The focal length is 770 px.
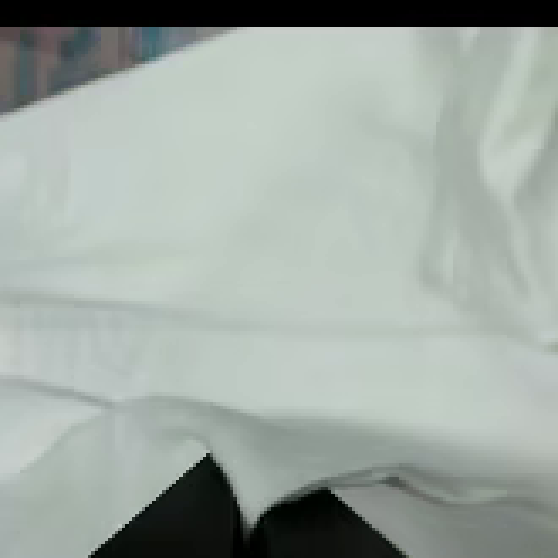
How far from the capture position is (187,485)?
0.514 ft

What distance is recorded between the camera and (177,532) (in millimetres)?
134

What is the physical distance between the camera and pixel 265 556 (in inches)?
5.26

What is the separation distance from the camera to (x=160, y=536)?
0.133 metres

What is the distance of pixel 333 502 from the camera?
15.1 cm
